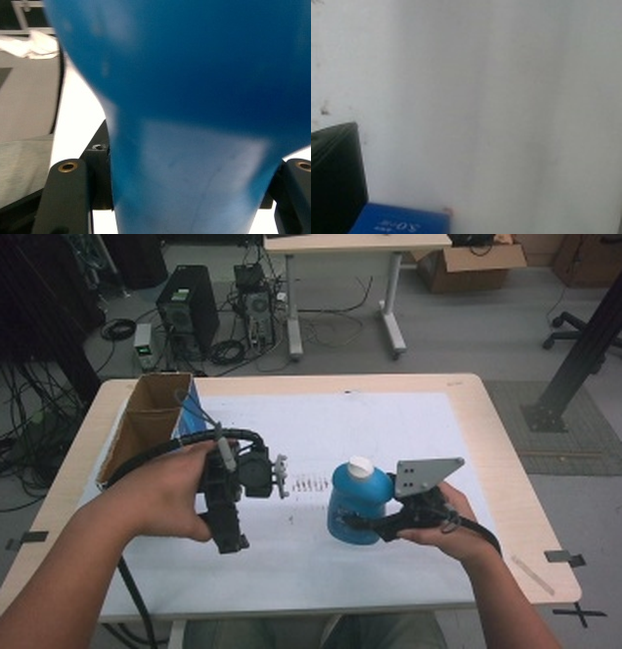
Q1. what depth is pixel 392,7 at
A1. 27.3 cm

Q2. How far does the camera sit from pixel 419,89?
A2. 28.5 cm

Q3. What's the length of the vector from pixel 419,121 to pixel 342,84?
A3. 7.1 cm

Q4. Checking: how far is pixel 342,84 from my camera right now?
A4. 29.9 cm

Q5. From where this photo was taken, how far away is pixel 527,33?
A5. 25.5 cm

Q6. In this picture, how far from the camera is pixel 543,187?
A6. 28.2 cm

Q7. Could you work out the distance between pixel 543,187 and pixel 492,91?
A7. 9.0 cm

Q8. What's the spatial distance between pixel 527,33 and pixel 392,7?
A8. 10.5 cm

